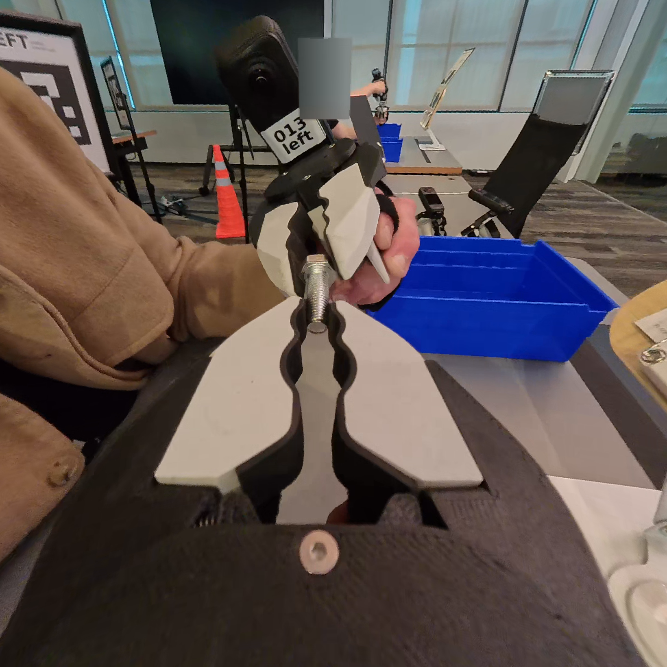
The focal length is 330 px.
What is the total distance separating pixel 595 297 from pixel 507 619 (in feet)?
1.671

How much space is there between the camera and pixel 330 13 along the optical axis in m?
3.878

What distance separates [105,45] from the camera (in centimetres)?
418.3

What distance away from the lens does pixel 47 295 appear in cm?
25.4

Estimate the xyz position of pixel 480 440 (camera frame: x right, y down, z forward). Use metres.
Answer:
(0.032, 0.023, 0.075)

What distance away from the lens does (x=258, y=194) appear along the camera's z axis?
12.641 feet

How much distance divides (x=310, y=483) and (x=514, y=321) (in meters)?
0.310

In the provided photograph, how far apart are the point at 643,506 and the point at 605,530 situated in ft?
0.170

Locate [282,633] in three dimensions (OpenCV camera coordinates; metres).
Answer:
(-0.007, 0.039, 0.044)

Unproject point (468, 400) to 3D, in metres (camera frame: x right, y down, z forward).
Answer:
(0.033, 0.016, 0.084)

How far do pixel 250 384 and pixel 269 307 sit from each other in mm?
283

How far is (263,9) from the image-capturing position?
2.960 m

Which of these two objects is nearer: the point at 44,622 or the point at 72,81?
the point at 44,622

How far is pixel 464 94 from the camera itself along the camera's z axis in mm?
4251

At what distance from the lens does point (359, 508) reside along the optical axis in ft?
0.978

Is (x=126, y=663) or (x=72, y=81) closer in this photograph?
(x=126, y=663)

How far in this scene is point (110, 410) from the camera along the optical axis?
14.10 inches

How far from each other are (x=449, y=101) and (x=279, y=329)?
5.467 metres

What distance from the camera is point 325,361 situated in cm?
46.8

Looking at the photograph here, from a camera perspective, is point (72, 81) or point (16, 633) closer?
point (16, 633)

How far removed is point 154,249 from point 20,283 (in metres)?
0.165
